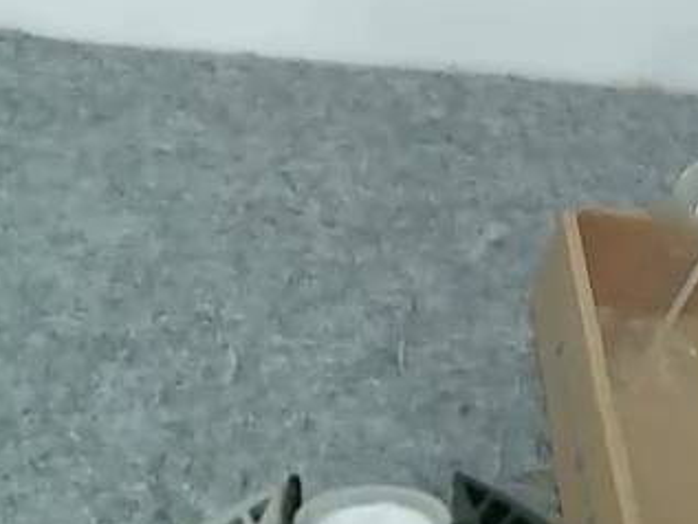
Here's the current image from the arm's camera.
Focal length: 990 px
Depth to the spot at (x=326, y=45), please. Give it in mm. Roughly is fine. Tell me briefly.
572 mm or so.
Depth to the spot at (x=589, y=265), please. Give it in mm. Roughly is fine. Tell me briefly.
413 mm or so.
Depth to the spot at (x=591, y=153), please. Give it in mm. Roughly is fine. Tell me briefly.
504 mm or so.
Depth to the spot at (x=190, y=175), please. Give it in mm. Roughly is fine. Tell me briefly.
463 mm or so.
